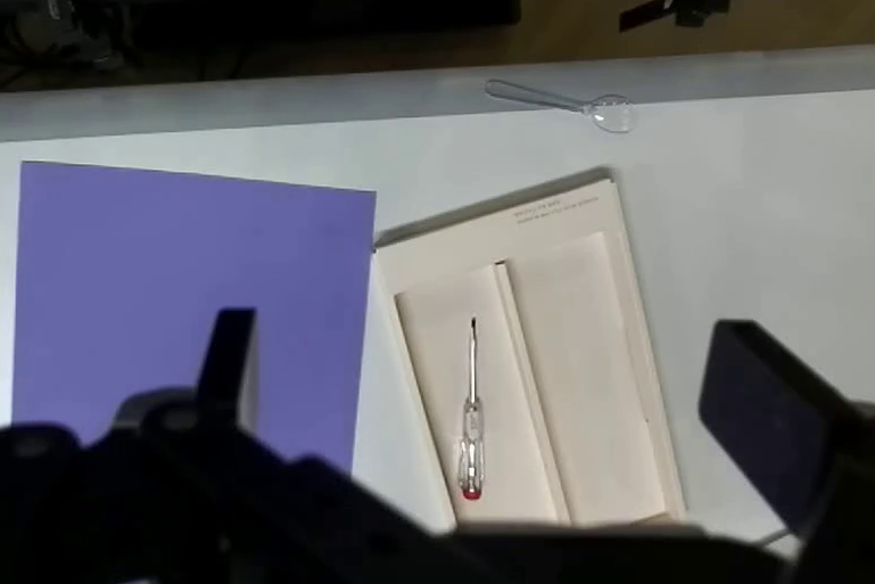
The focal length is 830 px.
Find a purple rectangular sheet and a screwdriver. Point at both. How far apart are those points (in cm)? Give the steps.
Purple rectangular sheet: pixel (156, 248), depth ~ 61.7 cm
Screwdriver: pixel (469, 459), depth ~ 65.2 cm
Difference across the image ~ 28.9 cm
Depth difference = 65.2 - 61.7 = 3.5 cm
Distance = sqrt(difference across the image**2 + depth difference**2) = sqrt(28.9**2 + 3.5**2) = 29.1 cm
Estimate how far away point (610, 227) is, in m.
0.63
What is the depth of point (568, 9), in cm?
145.8
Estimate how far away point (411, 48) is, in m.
1.42
